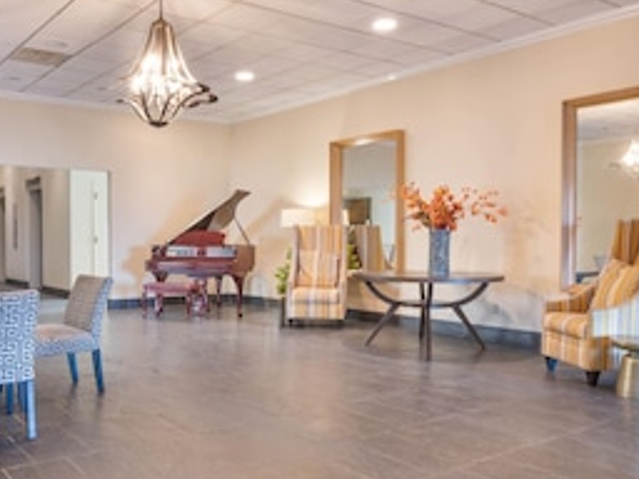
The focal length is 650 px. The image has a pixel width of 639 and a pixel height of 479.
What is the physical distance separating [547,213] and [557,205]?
124mm

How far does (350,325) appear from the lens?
7.92m

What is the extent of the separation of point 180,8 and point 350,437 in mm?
3781

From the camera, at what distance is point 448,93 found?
23.8 feet

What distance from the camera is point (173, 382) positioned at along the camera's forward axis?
4.60m

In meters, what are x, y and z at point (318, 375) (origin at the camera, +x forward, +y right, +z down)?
(4.96, -0.04, 1.04)

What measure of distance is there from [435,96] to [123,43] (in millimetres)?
3389

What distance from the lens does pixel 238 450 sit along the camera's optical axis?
3177mm

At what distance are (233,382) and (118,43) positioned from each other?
11.9 feet

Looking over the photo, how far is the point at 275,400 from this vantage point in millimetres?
4169

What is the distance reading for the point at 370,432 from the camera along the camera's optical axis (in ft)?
11.6

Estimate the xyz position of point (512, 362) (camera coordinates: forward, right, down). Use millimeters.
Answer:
(5645, 1595, 1050)

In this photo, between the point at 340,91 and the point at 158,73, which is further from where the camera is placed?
the point at 340,91

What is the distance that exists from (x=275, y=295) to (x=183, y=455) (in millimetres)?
6632

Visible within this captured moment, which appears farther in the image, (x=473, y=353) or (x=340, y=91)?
(x=340, y=91)

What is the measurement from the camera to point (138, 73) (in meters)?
4.72

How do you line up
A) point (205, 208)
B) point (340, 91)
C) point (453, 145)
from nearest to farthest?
point (453, 145) → point (340, 91) → point (205, 208)

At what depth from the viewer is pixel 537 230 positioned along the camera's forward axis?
638cm

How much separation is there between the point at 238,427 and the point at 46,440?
1012 mm

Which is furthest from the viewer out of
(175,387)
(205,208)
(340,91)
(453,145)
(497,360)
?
(205,208)

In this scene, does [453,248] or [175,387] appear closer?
[175,387]

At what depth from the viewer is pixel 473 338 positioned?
651 cm

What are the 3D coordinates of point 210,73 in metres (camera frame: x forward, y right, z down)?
(7.49, -1.29, -1.91)
